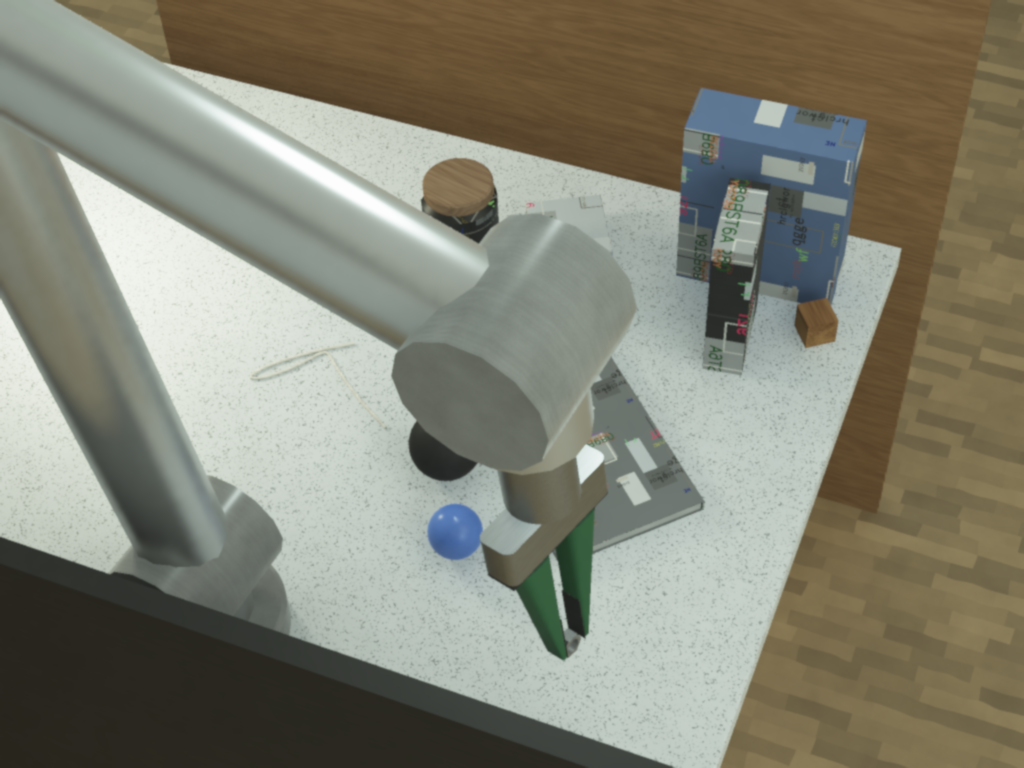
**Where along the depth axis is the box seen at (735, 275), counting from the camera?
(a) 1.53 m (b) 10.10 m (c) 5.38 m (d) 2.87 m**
a

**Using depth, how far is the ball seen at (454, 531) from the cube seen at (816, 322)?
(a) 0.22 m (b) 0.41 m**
b

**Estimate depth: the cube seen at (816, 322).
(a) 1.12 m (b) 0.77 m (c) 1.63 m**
c

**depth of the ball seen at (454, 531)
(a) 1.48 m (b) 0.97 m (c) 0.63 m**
a

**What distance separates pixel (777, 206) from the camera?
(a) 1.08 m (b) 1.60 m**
b

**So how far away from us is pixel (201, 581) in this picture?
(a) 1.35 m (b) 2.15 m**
a

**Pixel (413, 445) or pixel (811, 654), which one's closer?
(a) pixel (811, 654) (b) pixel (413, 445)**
b

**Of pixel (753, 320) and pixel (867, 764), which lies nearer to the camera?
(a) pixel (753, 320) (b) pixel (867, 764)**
a

